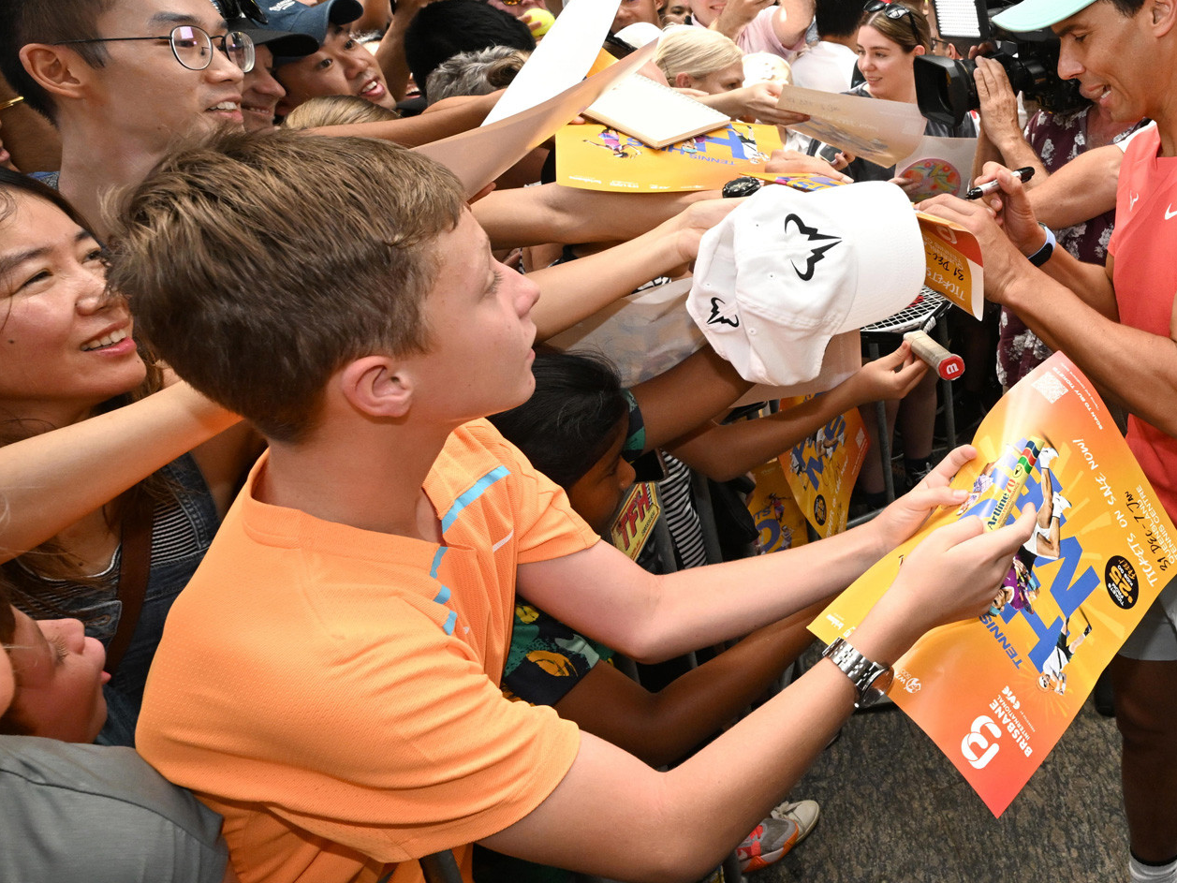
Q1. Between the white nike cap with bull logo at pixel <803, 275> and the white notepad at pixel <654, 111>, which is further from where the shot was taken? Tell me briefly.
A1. Probably the white notepad.

